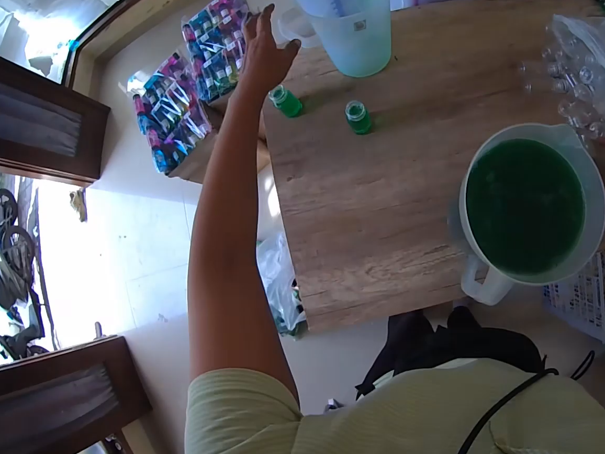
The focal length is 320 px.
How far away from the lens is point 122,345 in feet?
5.234

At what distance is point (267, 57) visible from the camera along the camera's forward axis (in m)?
0.381

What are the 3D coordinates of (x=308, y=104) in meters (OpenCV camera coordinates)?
(0.006, -0.239, 0.608)

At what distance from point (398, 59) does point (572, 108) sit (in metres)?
0.363

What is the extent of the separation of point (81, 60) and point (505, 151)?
2568mm

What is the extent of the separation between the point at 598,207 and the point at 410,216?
328 mm

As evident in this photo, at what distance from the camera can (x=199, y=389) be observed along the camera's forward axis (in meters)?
0.205

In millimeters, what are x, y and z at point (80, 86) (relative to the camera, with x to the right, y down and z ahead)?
(-1692, -976, 1792)

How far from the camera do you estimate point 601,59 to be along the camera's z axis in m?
0.337

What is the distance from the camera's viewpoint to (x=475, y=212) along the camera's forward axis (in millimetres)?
336

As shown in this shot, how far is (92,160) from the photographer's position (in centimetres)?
179.8

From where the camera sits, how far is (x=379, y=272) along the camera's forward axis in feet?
1.815

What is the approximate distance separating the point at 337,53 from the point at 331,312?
46.4cm

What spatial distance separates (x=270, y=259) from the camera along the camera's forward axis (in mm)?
1044

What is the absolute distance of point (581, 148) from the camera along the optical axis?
0.801 ft

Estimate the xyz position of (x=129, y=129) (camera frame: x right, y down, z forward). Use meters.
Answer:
(-1.102, -0.577, 1.739)
